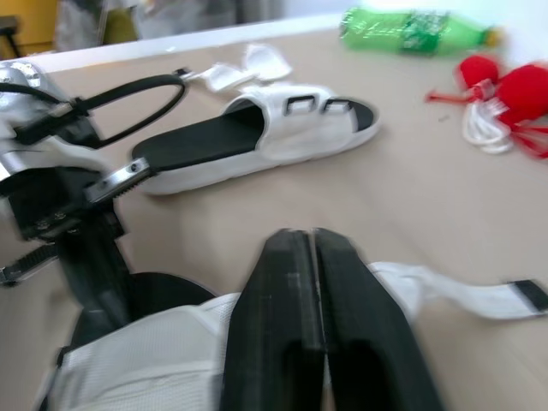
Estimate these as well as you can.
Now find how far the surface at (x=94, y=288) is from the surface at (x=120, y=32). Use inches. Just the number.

35.2

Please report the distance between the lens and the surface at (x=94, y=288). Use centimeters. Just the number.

18.1

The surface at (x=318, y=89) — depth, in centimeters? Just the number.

30.9

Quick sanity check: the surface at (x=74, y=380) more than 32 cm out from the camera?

No.

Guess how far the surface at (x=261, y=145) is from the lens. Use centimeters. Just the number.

30.1

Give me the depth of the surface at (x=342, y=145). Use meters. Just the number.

0.344

